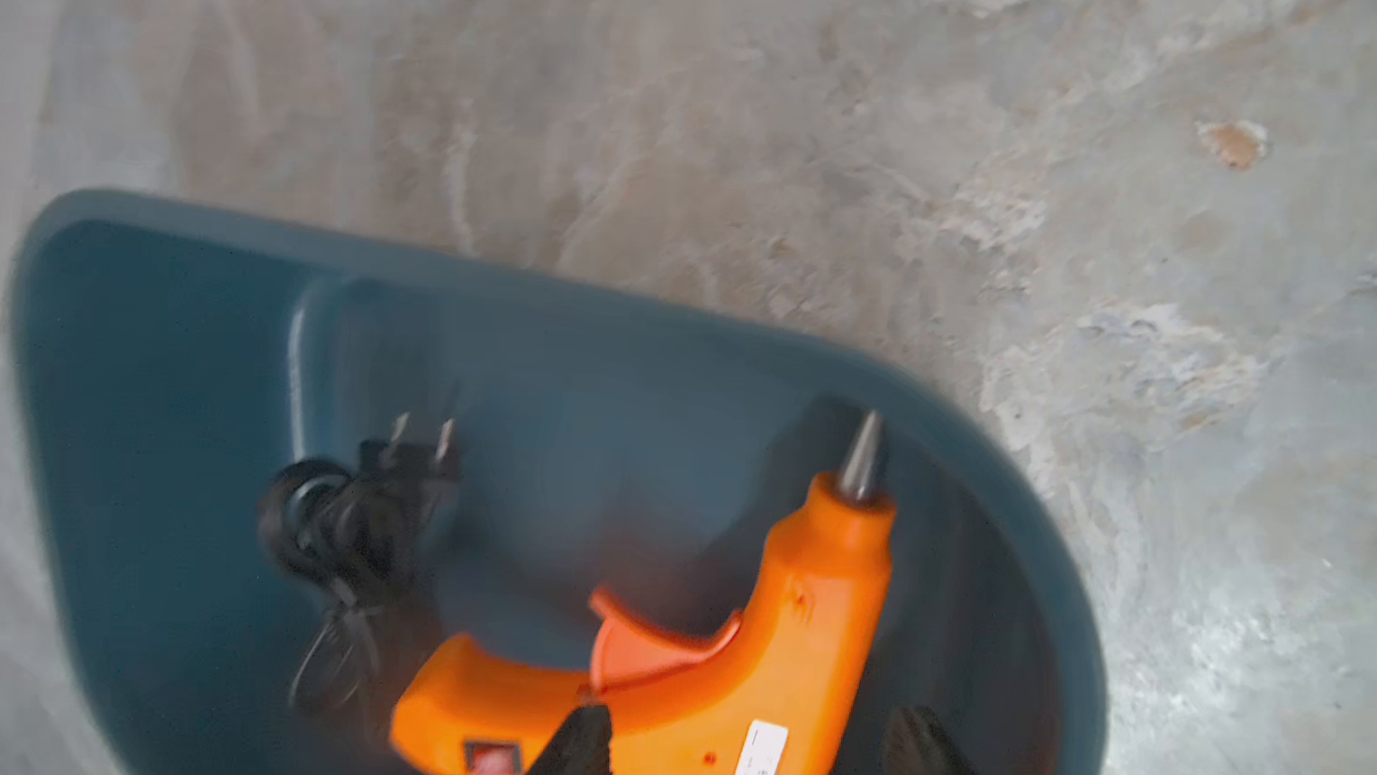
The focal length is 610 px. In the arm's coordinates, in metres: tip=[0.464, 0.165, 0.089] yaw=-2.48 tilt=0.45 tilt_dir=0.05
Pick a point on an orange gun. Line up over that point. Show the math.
Orange gun: at (729, 706)
Where the gripper would land: (815, 604)
Gap right in the image ≈ -0.019 m
Gap up in the image ≈ -0.027 m
Image right, in the arm's axes = (cos(yaw), sin(yaw)) = (cos(-2.48), sin(-2.48)) = (-0.789, -0.614)
Image up, in the arm's axes = (-sin(yaw), cos(yaw)) = (0.614, -0.789)
Move = gap right · image right + gap up · image up = -0.019 · (-0.789, -0.614) + (-0.027) · (0.614, -0.789) = (-0.002, 0.033) m
New position = tip + move = (0.464, 0.165) + (-0.002, 0.033) = (0.462, 0.198) m
Length of the move = √((-0.002)² + 0.033²) = 0.033 m
Lined up before the move (within 0.02 m)? 0.033 ≥ 0.02, so no
